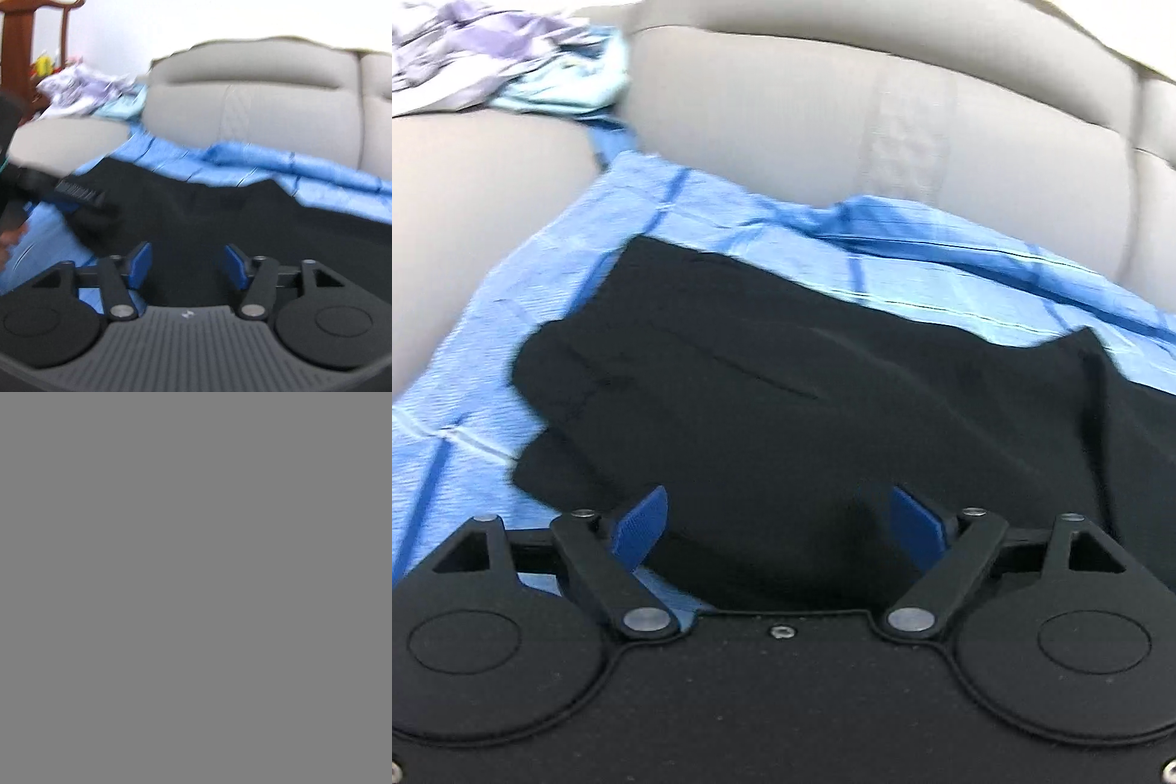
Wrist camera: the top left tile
Q1. From where the camera is, is the grey sofa at (x=281, y=99) the more distant one compared to point (x=171, y=37)?
A1. nope

Q2. Which of point (x=77, y=9) and point (x=318, y=148) is at the greater distance from the camera?
A2. Probably point (x=77, y=9).

Q3. Is point (x=65, y=285) located more distant from the camera compared to point (x=172, y=145)?
A3. nope

Q4. Is the camera more than 240mm away from point (x=260, y=72)?
A4. yep

Q5. How long would a straight line from point (x=172, y=145) to the grey sofa at (x=281, y=99) be (millimetres)?
A5. Somewhere around 311mm.

Q6. Could you check if point (x=263, y=9) is closer to the camera than 300mm?
A6. nope

